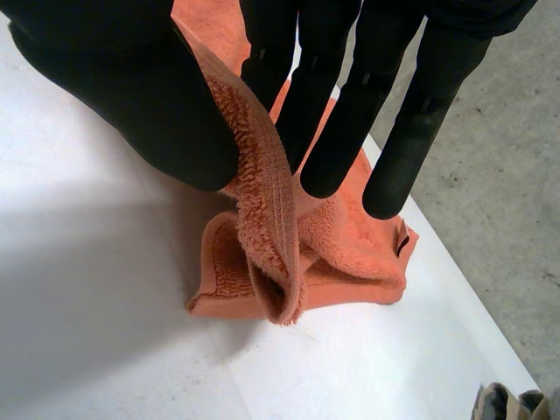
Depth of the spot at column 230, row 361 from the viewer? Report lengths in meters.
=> Close to 0.17 meters.
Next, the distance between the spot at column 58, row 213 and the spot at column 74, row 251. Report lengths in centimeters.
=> Looks like 2 centimeters.
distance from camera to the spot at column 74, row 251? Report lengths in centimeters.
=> 15 centimeters, roughly.
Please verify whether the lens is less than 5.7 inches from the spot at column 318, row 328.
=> no
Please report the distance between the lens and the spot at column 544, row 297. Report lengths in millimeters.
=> I'd estimate 544 millimeters.
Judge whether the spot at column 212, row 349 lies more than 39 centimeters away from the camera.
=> no
